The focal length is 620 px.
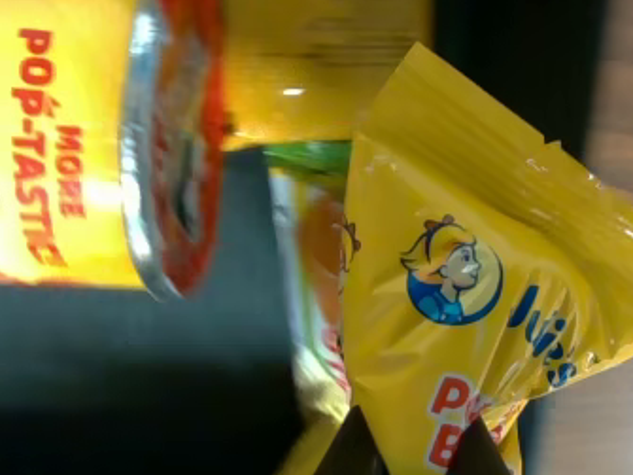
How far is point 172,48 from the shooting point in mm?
124

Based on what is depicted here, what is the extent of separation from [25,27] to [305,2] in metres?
0.066

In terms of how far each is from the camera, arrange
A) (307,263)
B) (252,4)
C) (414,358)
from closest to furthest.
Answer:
(414,358) → (252,4) → (307,263)

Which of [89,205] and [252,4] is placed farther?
[252,4]

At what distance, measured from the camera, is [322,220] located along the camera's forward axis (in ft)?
0.555

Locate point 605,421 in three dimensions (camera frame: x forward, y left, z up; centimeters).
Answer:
(23.6, -11.7, -7.5)

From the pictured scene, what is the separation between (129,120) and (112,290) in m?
0.085

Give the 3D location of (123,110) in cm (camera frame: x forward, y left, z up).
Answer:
(11.5, 3.4, 2.3)

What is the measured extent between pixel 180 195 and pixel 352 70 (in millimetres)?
55

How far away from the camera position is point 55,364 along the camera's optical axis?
191mm

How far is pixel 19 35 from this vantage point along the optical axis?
10.8 cm

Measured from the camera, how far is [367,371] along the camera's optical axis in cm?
8.0

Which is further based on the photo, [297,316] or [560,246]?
[297,316]

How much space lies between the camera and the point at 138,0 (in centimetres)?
11.5

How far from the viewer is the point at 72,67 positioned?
0.365 ft

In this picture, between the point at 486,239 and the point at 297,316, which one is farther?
the point at 297,316

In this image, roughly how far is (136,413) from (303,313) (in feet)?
0.212

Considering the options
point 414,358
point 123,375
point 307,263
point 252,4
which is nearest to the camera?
point 414,358

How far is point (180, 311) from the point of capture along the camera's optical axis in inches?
7.60

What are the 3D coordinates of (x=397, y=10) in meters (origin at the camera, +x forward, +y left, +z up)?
(0.154, -0.021, 0.058)

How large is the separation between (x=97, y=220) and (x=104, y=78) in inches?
1.05

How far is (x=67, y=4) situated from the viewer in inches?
4.34
